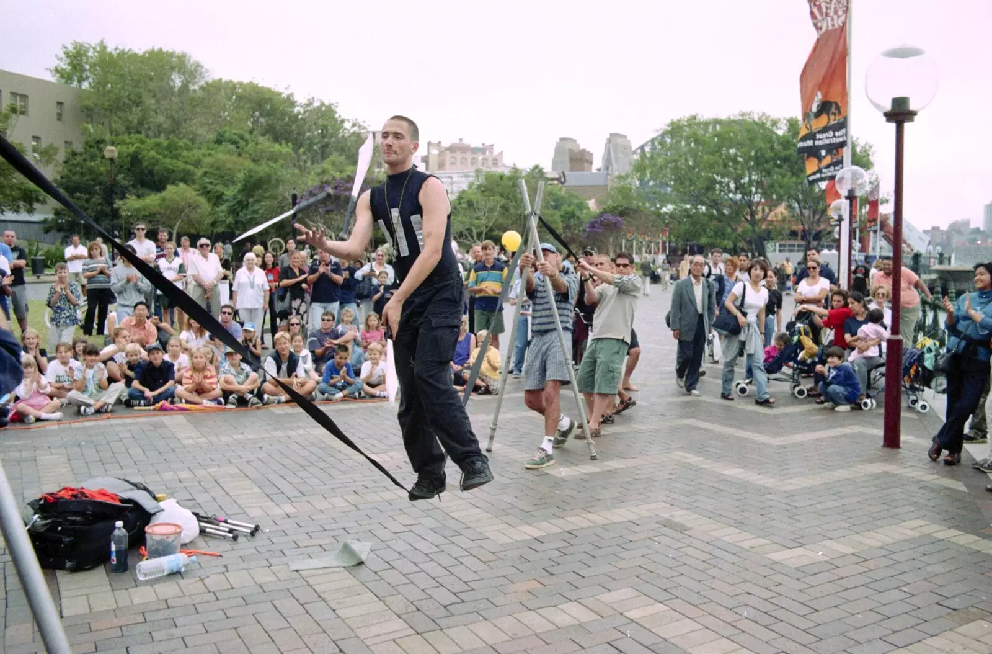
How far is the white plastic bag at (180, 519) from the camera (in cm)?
545.3
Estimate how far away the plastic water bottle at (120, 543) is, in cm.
499.6
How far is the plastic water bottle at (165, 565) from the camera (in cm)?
491.4
